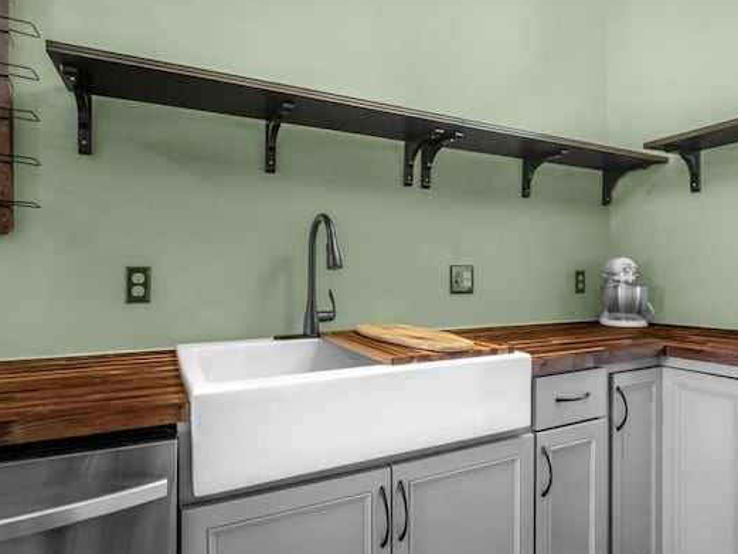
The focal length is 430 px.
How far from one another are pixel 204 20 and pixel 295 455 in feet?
4.33

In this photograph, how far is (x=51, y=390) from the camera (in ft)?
2.81

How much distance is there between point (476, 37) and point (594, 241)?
43.9 inches

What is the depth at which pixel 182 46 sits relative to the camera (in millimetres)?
1327

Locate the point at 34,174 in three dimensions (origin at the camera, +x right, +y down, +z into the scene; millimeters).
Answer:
(-903, -275, 1150)

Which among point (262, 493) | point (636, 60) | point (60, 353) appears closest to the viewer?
point (262, 493)

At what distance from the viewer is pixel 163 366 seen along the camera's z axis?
3.57 ft

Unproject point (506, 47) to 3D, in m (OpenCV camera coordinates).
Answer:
(0.60, -1.00, 1.90)

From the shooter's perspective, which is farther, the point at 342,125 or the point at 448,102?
the point at 448,102

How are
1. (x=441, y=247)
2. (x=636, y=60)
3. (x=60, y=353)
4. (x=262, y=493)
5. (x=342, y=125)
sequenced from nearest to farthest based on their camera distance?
(x=262, y=493), (x=60, y=353), (x=342, y=125), (x=441, y=247), (x=636, y=60)

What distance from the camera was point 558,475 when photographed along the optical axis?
125cm

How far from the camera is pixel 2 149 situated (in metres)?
1.09

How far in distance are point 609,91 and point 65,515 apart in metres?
2.61

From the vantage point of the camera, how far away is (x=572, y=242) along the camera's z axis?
210 cm

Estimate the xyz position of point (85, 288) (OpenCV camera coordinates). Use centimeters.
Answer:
(-80, 3, 121)

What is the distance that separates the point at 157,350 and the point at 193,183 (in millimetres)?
518

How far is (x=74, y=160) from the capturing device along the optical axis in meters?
1.19

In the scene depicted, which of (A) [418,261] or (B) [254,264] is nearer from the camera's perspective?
(B) [254,264]

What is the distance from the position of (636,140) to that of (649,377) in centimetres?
122

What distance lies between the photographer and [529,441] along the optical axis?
1168 mm

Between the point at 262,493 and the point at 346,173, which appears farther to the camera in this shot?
the point at 346,173

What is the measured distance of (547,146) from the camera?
171cm

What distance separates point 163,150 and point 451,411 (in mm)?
1100
